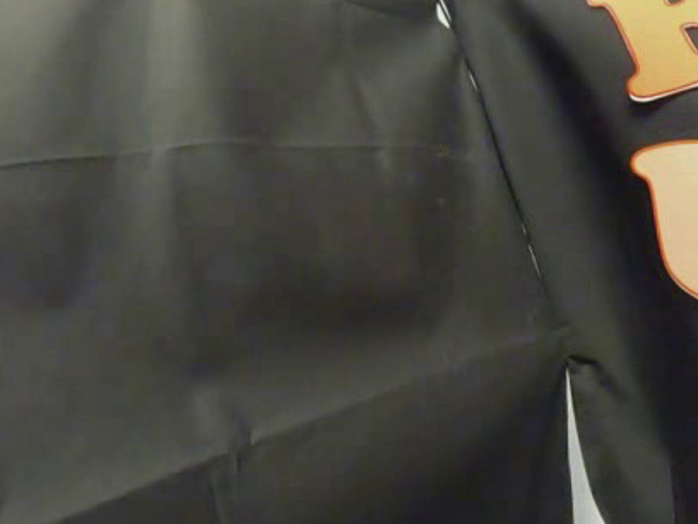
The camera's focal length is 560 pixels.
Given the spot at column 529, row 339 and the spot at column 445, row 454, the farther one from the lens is the spot at column 529, row 339.
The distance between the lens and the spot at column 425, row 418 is 72.7 cm.
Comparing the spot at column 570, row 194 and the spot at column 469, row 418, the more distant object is the spot at column 570, row 194.
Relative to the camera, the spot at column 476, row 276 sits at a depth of 90.9 cm.
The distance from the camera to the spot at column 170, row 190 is 60.1 cm.
